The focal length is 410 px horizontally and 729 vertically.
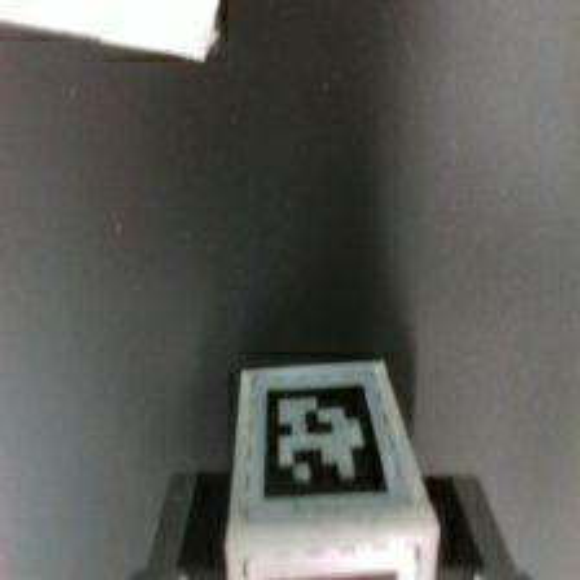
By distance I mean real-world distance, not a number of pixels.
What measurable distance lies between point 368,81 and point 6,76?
2.72 inches

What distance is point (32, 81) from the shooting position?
7.8cm

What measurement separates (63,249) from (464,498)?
81 mm

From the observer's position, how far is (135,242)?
0.084m

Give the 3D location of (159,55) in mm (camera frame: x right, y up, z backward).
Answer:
(-25, 24, -77)

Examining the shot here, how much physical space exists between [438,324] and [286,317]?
33 millimetres

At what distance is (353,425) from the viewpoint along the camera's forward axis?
7.0cm

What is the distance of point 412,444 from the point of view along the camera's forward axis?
0.094 m

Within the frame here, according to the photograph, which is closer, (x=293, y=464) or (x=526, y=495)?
(x=293, y=464)

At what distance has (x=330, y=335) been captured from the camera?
8.8 centimetres

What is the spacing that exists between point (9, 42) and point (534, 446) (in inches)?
4.74

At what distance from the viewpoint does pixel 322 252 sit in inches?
3.34

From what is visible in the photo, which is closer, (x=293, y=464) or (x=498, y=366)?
(x=293, y=464)

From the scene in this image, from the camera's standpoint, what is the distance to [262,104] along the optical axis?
79 millimetres

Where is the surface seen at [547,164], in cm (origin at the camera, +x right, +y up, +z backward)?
(5.1, 1.4, -8.3)

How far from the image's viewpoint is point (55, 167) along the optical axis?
0.265 ft

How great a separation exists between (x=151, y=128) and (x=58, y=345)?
0.111 feet

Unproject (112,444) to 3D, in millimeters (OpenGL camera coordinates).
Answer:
(-40, -20, -92)

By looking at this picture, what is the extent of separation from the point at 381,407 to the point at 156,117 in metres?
0.052

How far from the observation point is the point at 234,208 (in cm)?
8.3

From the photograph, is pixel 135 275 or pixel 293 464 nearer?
pixel 293 464
